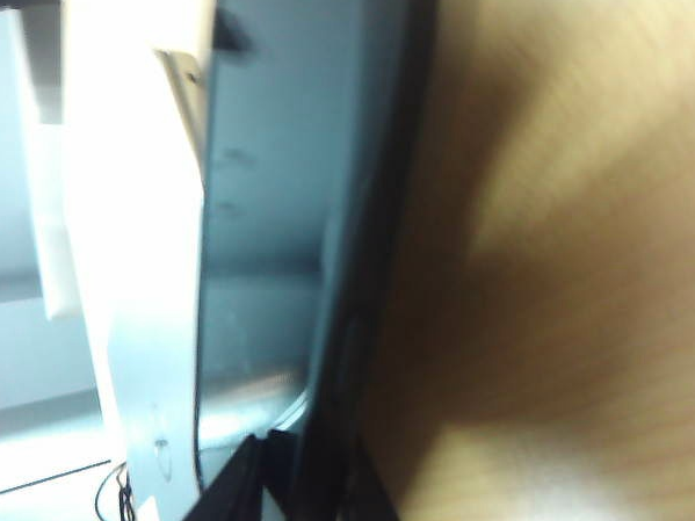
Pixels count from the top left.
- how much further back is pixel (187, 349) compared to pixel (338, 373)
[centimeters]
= 9.8
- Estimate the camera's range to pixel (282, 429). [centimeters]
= 11.2
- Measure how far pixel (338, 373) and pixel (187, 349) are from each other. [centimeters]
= 11.4
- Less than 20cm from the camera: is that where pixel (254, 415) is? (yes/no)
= Yes.
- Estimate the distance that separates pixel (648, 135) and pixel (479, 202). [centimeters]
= 3.1
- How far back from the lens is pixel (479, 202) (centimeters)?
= 9.6
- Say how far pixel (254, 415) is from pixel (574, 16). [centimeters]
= 10.6
